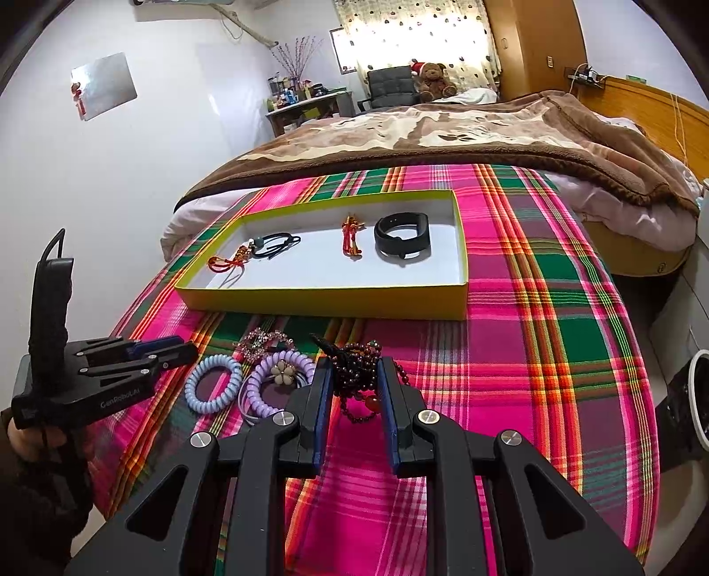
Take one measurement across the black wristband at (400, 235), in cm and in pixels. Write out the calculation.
Real size ≈ 5.0 cm
Edge pixels: (375, 238), (429, 233)
Apparent size = sqrt((429 - 375)^2 + (238 - 233)^2) = 54 px
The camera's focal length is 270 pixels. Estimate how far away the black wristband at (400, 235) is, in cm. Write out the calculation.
Depth = focal length * real size / apparent size = 270 * 5.0 / 54 = 25.0 cm
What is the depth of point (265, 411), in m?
0.150
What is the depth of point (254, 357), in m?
0.191
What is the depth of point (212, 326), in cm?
23.8
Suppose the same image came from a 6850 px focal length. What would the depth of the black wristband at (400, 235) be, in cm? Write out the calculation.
Depth = focal length * real size / apparent size = 6850 * 5.0 / 54 = 634.3 cm
